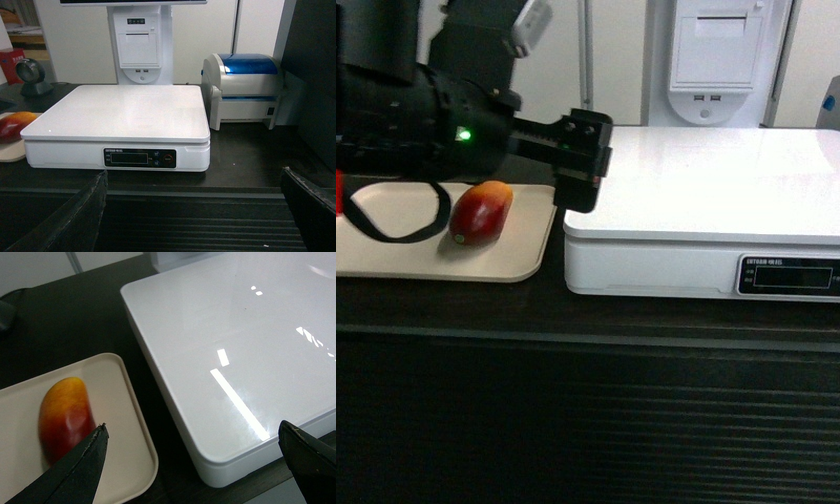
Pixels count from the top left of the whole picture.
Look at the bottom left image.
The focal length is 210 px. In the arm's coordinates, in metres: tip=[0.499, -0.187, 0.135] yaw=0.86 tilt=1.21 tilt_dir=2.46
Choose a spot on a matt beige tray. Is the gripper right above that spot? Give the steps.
Matt beige tray: pixel (128, 425)
Spot straight below the gripper: (198, 495)
Offset right in the image ≈ -0.081 m
Offset up in the image ≈ 0.083 m
Image right, in the arm's axes = (cos(yaw), sin(yaw)) = (cos(0.86), sin(0.86)) = (0.652, 0.758)
Image up, in the arm's axes = (-sin(yaw), cos(yaw)) = (-0.758, 0.652)
Move = offset right × image right + offset up × image up = -0.081 × (0.652, 0.758) + 0.083 × (-0.758, 0.652) = (-0.116, -0.007) m
Goal = tip + move = (0.499, -0.187) + (-0.116, -0.007) = (0.383, -0.194) m
Length of the move = √((-0.116)² + (-0.007)²) = 0.116 m
Lined up (within 0.02 m)? 0.116 ≥ 0.02, so no
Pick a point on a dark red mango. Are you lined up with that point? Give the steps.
Dark red mango: pixel (65, 418)
Spot straight below the gripper: (198, 495)
Offset right in the image ≈ -0.136 m
Offset up in the image ≈ 0.071 m
Image right, in the arm's axes = (cos(yaw), sin(yaw)) = (cos(0.86), sin(0.86)) = (0.652, 0.758)
Image up, in the arm's axes = (-sin(yaw), cos(yaw)) = (-0.758, 0.652)
Move = offset right × image right + offset up × image up = -0.136 × (0.652, 0.758) + 0.071 × (-0.758, 0.652) = (-0.142, -0.057) m
Goal = tip + move = (0.499, -0.187) + (-0.142, -0.057) = (0.357, -0.244) m
Length of the move = √((-0.142)² + (-0.057)²) = 0.153 m
Lined up (within 0.02 m)? 0.153 ≥ 0.02, so no
